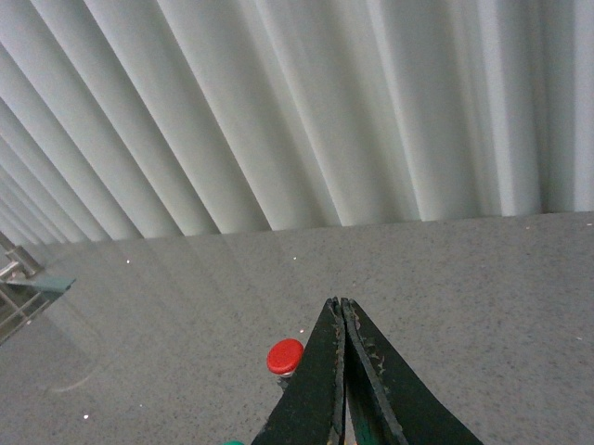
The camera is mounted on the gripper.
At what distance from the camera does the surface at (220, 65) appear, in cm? 56.0 centimeters
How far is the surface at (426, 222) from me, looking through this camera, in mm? 552 millimeters
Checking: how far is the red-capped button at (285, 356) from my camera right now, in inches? 13.3 inches
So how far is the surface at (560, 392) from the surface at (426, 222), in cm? 28.9 centimeters
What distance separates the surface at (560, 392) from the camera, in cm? 30.3 centimeters
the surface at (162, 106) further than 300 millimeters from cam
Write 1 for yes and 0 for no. 1
